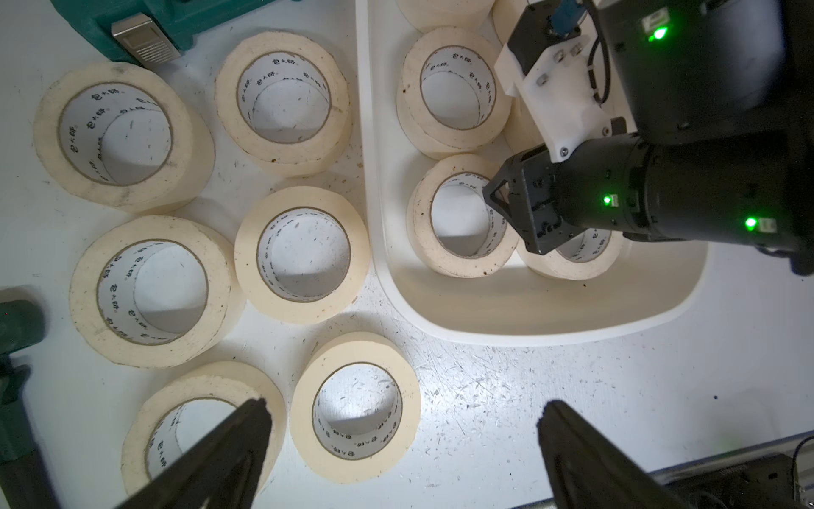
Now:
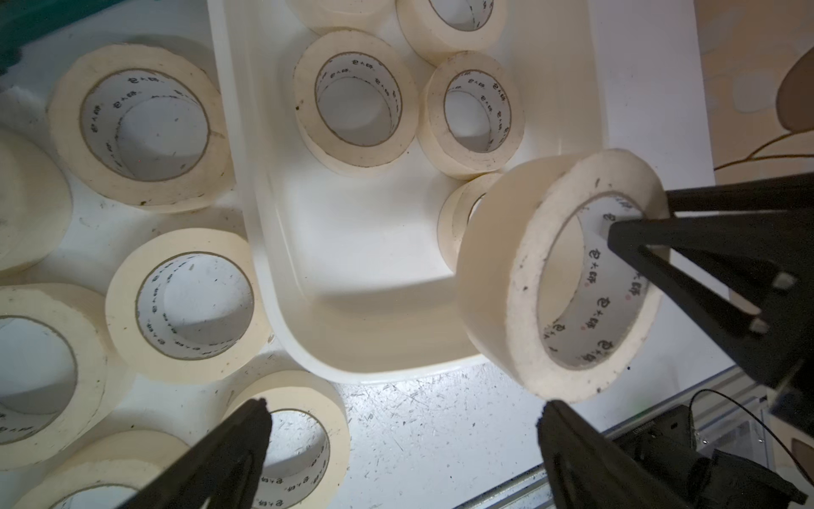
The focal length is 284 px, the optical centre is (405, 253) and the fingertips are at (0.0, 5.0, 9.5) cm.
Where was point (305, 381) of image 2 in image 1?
[384, 341]
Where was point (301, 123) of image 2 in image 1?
[405, 104]
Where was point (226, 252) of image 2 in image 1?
[333, 211]
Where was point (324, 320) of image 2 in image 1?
[414, 276]
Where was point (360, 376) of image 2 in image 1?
[446, 331]
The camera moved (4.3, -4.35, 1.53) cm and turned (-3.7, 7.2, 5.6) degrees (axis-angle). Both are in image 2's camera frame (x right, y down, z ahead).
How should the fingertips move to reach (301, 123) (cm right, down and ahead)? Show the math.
In image 1: (405, 104)
Lens distortion: small
Without the rotation = (405, 104) rotated by (3.7, -7.2, -5.6) degrees = (352, 80)
Parallax in x = 352 - 301 = 51 px
Pixels from centre = 352 - 405 = -53 px
Depth = (focal length · move right - pixels from centre · move ahead) / parallax = (284 · 4.3 - (-53) · 1.53) / 51 = (1221.2 - (-81.09)) / 51 = 1302.29 / 51 = 25.5 cm
Right of the camera ≈ -9.4 cm
Down from the camera ≈ -10.9 cm
Offset = (right, down, depth) - fingertips = (-9.4, -10.9, 25.5) - (0.0, 5.0, 9.5) = (-9.4, -15.9, 16.0) cm
Between the fingers? no
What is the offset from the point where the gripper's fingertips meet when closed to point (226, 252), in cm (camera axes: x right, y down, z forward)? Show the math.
In image 1: (333, 211)
Lens distortion: small
Without the rotation = (333, 211) rotated by (3.7, -7.2, -5.6) degrees = (288, 199)
Parallax in x = 288 - 226 = 62 px
Pixels from centre = 288 - 405 = -117 px
Depth = (focal length · move right - pixels from centre · move ahead) / parallax = (284 · 4.3 - (-117) · 1.53) / 62 = (1221.2 - (-179.01)) / 62 = 1400.21 / 62 = 22.6 cm
Right of the camera = (x - centre x) · depth / focal length = (226 - 405) · 22.6 / 284 = -14.2 cm
Down from the camera = (y - centre y) · depth / focal length = (252 - 253) · 22.6 / 284 = -0.1 cm
Offset = (right, down, depth) - fingertips = (-14.2, -0.1, 22.6) - (0.0, 5.0, 9.5) = (-14.2, -5.1, 13.1) cm
Between the fingers? no
